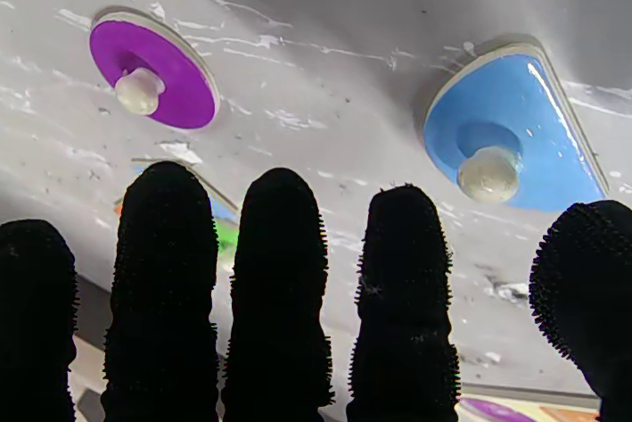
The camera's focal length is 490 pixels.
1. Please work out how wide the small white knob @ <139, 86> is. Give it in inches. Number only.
0.5
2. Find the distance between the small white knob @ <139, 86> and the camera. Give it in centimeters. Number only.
14.6
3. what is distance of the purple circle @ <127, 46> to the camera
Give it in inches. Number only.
5.6
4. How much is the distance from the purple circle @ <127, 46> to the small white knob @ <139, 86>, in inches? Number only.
0.5
